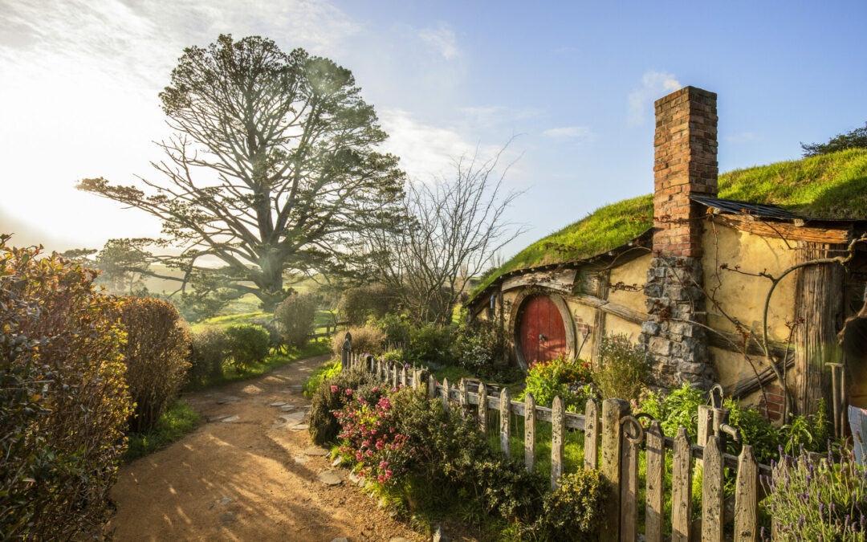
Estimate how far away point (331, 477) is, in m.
5.584
